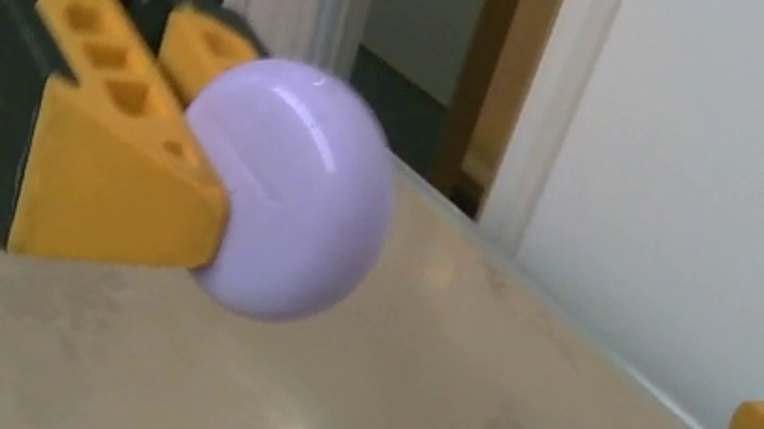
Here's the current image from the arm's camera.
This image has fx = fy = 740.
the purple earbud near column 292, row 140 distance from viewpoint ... 0.130 meters
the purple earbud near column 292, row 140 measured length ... 0.047 meters
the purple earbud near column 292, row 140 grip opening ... 0.030 meters
